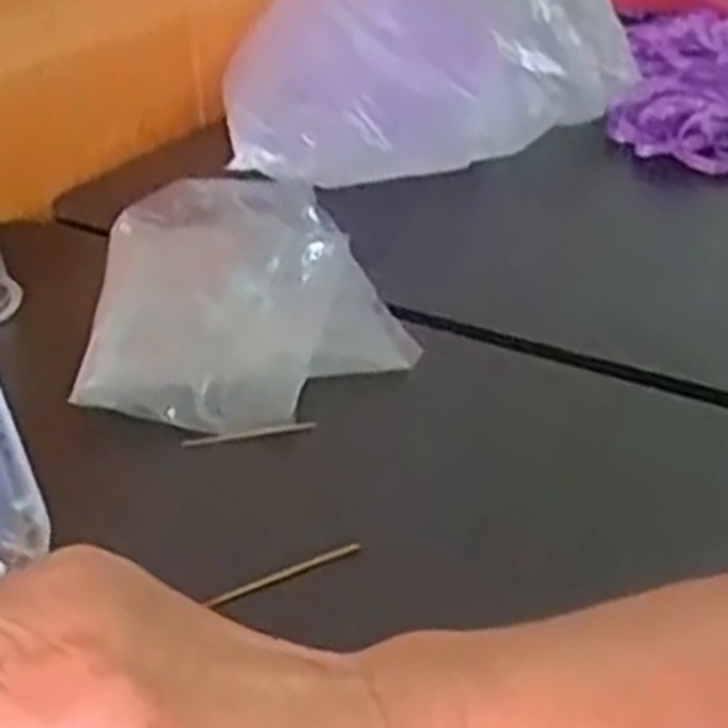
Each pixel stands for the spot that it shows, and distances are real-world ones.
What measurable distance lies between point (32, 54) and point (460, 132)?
28.4 centimetres

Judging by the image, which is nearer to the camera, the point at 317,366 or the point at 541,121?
the point at 317,366

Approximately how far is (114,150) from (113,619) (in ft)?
2.030

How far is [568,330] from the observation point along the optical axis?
32.68 inches

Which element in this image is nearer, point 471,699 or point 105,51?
point 471,699

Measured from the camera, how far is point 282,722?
8.02 inches

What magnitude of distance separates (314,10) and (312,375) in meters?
0.293

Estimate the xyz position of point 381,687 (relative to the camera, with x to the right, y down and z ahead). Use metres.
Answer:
(0.004, 0.067, 0.225)

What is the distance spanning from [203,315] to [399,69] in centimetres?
24.4

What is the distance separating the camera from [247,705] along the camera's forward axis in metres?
0.201

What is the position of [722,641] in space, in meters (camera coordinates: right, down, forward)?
(0.092, 0.071, 0.276)

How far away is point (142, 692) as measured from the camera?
184 millimetres

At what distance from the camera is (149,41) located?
30.39 inches

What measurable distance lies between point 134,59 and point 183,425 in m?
0.376

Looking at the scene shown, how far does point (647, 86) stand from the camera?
0.826m

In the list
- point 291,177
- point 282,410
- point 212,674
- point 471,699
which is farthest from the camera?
point 291,177

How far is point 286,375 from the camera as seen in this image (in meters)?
0.506

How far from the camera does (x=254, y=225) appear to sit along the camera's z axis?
0.619 metres

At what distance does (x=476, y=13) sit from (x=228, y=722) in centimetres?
58.5

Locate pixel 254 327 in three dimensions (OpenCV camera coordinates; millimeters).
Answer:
(-52, -17, 539)

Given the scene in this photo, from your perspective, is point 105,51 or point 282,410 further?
point 105,51

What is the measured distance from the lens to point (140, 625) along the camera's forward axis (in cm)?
19.9

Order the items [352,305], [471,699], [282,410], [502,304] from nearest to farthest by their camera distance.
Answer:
[471,699] < [282,410] < [352,305] < [502,304]
